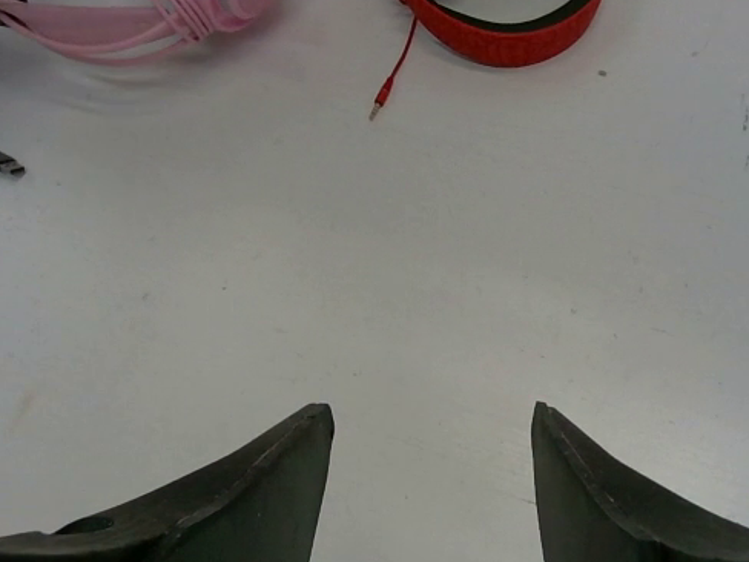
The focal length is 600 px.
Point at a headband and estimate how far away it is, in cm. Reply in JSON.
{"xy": [189, 8], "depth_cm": 43.9}
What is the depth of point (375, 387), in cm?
39.3
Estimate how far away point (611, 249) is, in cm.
41.4
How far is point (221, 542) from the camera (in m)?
0.08
